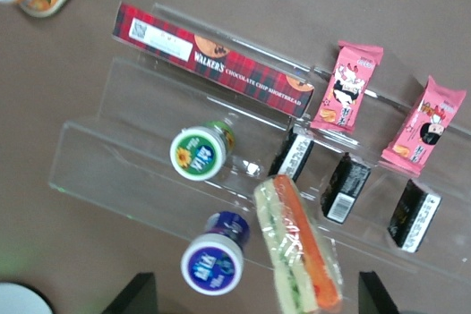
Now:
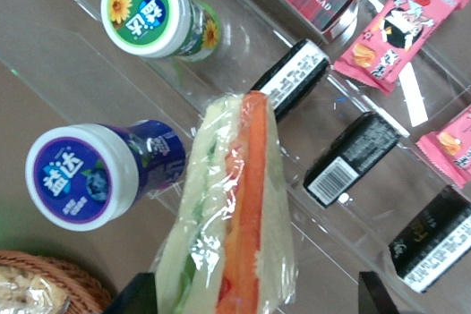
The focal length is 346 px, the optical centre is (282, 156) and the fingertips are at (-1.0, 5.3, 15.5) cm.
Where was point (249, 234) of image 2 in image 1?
[316, 259]
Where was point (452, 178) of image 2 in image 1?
[411, 170]
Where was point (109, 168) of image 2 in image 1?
[230, 255]
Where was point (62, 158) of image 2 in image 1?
[201, 259]
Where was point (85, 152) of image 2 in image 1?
[214, 252]
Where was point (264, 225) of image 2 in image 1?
[320, 250]
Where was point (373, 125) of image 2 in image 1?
[353, 168]
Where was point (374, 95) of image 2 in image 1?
[344, 134]
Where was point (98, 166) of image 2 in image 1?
[223, 256]
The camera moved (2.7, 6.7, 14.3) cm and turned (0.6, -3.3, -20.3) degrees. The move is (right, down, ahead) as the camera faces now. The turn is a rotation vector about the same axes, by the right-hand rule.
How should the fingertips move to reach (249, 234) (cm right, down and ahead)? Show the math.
Same point in image 1: (316, 259)
Lens distortion: small
Corrected for the turn = (316, 259) rotated by (-0.6, 3.3, 20.3) degrees = (297, 272)
Shift in x = 297 - 249 = 48 px
Pixels from centre = 297 - 282 = 15 px
Depth = (focal length · move right - pixels from centre · move ahead) / shift = (346 · 2.7 - 15 · 14.3) / 48 = (934.2 - 214.5) / 48 = 719.7 / 48 = 15.0 cm
Right of the camera = (x - centre x) · depth / focal length = (249 - 282) · 15.0 / 346 = -1.4 cm
Down from the camera = (y - centre y) · depth / focal length = (234 - 156) · 15.0 / 346 = 3.4 cm
Offset = (right, down, depth) - fingertips = (-1.4, 3.4, 15.0) - (-1.0, 5.3, 15.5) = (-0.4, -1.9, -0.5) cm
Between the fingers? no
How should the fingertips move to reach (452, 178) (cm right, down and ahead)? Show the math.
Same point in image 1: (411, 170)
Lens distortion: small
Corrected for the turn = (411, 170) rotated by (-0.6, 3.3, 20.3) degrees = (420, 222)
Shift in y = 222 - 178 = 44 px
Pixels from centre = 222 - 156 = 66 px
Depth = (focal length · move down - pixels from centre · move ahead) / shift = (346 · 6.7 - 66 · 14.3) / 44 = (2318.2 - 943.8) / 44 = 1374.4 / 44 = 31.2 cm
Right of the camera ≈ 15.5 cm
Down from the camera ≈ 2.0 cm
Offset = (right, down, depth) - fingertips = (15.5, 2.0, 31.2) - (-1.0, 5.3, 15.5) = (16.5, -3.3, 15.7) cm
Between the fingers? no
